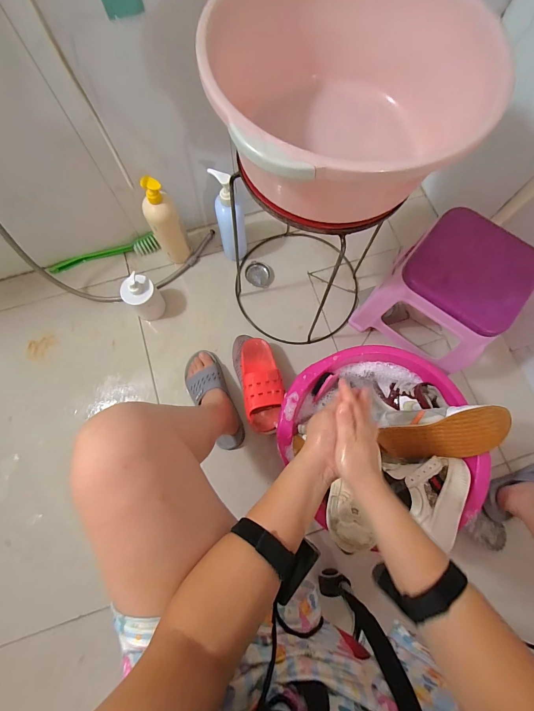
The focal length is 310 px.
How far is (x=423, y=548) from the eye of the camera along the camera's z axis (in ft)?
1.10

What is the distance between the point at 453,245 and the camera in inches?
25.65

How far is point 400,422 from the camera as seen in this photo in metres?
0.66

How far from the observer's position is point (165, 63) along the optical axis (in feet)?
1.84

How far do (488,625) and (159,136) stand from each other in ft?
3.05

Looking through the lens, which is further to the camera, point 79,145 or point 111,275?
point 111,275

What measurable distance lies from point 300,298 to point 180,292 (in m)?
0.35

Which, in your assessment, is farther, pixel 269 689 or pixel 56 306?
pixel 56 306

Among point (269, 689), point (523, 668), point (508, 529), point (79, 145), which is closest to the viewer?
point (523, 668)

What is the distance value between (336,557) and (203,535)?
1.658ft

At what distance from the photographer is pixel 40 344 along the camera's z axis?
2.894 ft

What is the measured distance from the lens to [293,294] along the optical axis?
91.2 centimetres

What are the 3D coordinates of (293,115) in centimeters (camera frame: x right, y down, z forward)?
(4.1, -36.9, 48.1)

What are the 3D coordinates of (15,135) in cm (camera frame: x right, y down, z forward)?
(-48.9, -42.8, 61.0)

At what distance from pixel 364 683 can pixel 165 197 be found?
907 mm

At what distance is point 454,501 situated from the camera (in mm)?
548

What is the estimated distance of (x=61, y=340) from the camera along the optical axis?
0.89 meters

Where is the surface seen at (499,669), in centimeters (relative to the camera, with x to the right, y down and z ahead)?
(19.9, 26.9, 26.8)

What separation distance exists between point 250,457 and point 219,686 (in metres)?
0.52

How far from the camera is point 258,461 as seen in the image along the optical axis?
2.594 ft

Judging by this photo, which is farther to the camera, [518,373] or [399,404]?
[518,373]

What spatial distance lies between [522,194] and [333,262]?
1.472 ft

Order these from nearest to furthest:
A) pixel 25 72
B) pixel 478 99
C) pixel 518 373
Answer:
1. pixel 478 99
2. pixel 25 72
3. pixel 518 373
